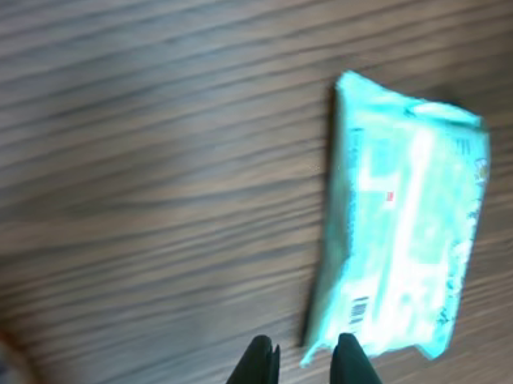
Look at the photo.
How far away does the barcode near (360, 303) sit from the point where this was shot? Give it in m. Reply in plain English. That's 0.192 m.
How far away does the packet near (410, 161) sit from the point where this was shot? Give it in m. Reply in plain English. That's 0.184 m.
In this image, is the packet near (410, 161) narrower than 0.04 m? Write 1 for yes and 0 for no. 0
